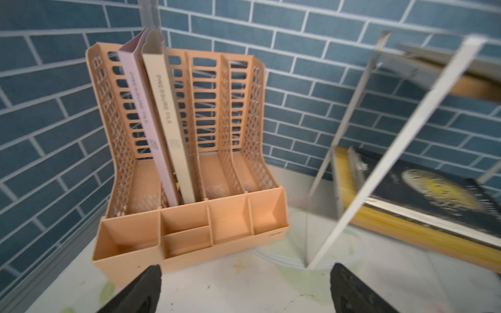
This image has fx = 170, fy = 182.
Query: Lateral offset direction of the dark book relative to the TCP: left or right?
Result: Right
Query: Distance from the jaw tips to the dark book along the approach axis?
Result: 16.7cm
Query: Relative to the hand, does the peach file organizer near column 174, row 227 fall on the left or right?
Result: Left
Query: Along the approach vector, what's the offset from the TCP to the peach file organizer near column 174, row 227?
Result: 19.5cm
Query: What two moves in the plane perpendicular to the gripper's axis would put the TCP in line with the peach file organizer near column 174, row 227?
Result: 13.7cm to the left, 16.7cm down
